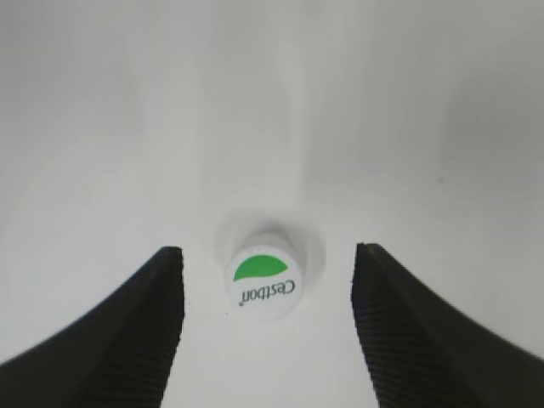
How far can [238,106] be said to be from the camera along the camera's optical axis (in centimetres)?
16.8

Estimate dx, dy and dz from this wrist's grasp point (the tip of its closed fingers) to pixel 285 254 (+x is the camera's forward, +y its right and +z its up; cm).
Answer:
(4.0, 0.5, 0.0)

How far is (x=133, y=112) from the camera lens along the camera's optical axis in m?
0.17

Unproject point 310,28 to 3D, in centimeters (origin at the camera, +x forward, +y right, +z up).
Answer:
(16.2, 1.4, 6.2)

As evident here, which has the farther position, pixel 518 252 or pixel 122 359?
pixel 518 252

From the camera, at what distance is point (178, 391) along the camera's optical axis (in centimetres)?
18.5

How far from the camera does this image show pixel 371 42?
6.33 inches

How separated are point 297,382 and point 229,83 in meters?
0.13

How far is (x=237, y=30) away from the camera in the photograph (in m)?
0.17

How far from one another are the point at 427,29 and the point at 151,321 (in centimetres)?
14.0

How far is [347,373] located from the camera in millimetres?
177

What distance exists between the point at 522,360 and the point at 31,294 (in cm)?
19.1

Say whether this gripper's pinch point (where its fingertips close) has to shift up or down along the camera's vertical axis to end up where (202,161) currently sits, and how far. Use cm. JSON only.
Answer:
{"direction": "up", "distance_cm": 3.7}

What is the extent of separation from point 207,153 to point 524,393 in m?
0.14

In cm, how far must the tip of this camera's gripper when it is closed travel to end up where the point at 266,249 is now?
3.9

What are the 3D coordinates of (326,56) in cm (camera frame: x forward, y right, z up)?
(16.3, 2.0, 5.1)

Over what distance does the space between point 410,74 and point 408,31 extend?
1.6cm

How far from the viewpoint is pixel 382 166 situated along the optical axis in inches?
6.55

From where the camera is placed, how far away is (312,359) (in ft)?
0.58

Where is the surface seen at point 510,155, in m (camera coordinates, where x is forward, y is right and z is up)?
(0.162, 0.091, 0.013)

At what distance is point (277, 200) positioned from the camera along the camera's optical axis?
6.74 inches

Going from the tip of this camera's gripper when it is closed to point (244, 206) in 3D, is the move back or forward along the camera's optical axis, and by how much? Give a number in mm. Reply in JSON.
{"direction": "forward", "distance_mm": 51}

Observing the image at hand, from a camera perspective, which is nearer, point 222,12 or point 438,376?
point 438,376

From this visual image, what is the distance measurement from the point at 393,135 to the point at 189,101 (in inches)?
3.25

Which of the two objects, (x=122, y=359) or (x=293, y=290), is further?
(x=293, y=290)
